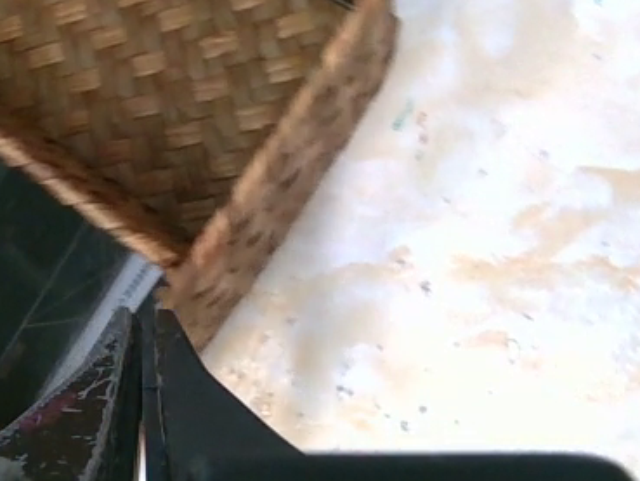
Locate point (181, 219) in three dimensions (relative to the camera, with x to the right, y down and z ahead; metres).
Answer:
(-0.047, -0.007, 0.249)

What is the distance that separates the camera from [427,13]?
0.809 feet

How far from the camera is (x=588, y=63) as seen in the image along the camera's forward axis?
0.242m

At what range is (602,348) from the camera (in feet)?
0.782

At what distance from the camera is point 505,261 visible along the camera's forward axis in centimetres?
24.2

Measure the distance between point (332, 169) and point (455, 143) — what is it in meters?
0.038

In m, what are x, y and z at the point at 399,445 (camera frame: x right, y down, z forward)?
(0.023, 0.063, 0.242)

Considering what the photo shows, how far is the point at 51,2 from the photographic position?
10.07 inches

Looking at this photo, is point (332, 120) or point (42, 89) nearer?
point (332, 120)

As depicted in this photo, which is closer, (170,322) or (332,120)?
(170,322)

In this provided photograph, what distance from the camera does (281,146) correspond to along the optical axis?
0.173 m

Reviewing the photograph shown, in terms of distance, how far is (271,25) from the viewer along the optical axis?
24.9 cm

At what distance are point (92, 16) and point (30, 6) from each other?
0.025 m

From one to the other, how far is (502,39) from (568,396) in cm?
10.9

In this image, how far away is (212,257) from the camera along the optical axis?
0.566 feet

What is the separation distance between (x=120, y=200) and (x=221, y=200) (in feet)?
0.129

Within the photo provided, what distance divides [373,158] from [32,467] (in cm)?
18.9

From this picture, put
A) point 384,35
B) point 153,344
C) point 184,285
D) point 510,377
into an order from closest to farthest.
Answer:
1. point 153,344
2. point 184,285
3. point 384,35
4. point 510,377

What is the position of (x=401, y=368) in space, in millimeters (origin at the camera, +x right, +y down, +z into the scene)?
(24, 39, 242)

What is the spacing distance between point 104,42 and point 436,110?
11.4 centimetres

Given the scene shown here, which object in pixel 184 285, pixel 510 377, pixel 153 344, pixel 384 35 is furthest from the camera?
pixel 510 377

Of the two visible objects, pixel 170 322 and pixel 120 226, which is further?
pixel 120 226

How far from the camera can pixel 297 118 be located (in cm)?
17.2
